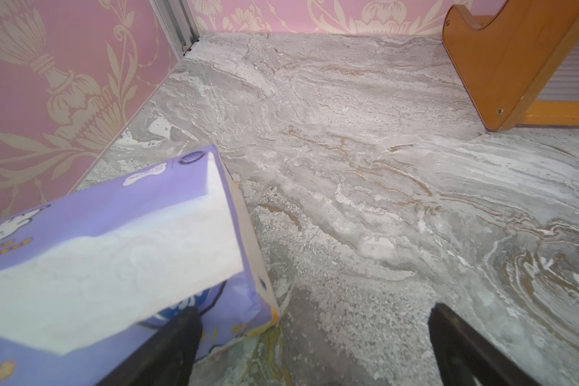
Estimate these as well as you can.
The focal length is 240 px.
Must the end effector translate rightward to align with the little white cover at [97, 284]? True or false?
false
